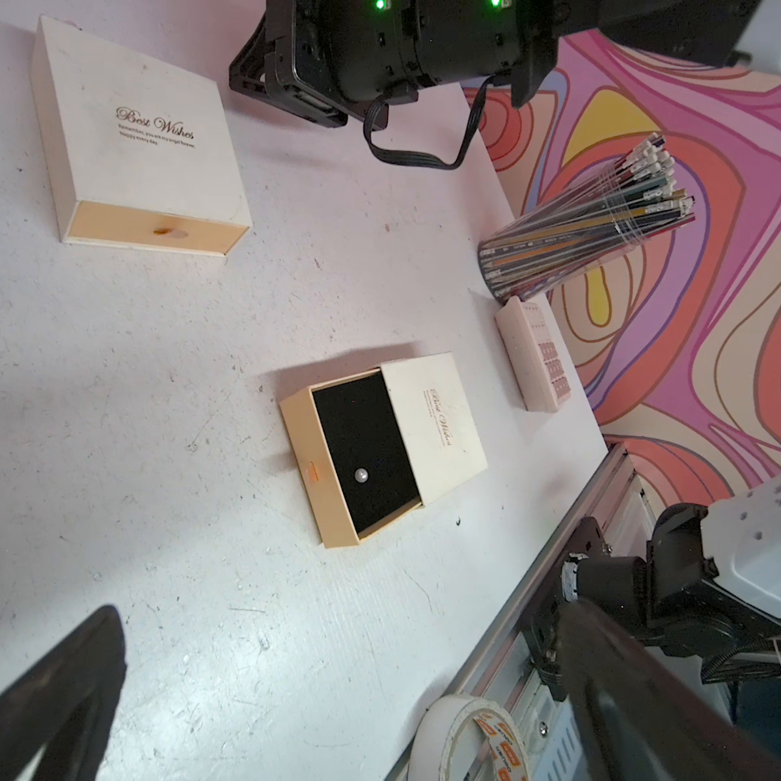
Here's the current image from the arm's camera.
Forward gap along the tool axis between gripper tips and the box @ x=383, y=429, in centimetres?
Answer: approximately 17.7 cm
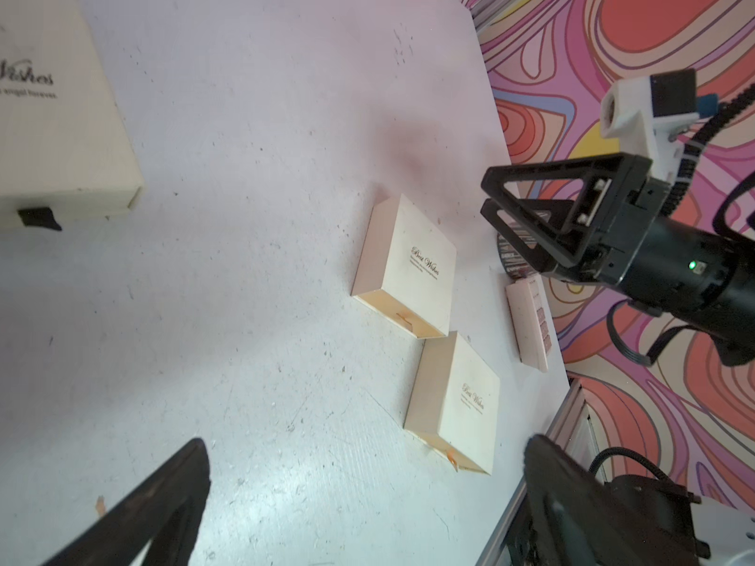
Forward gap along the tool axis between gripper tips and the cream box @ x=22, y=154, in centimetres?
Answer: approximately 6.1 cm
